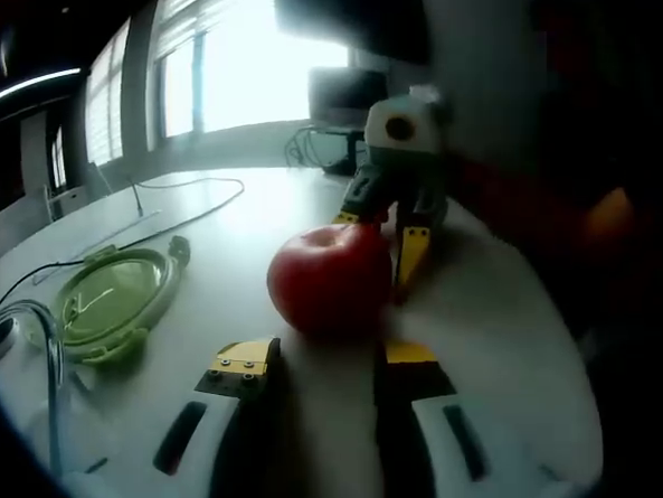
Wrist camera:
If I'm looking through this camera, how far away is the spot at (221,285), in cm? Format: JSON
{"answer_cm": 17.7}
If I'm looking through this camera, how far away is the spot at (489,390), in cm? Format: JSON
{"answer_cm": 8.9}
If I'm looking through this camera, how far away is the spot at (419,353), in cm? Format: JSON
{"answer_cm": 9.3}
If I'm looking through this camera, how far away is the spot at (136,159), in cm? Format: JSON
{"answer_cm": 161.3}
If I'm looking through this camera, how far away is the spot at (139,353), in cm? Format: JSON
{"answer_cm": 10.4}
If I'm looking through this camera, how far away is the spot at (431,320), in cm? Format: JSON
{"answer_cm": 14.3}
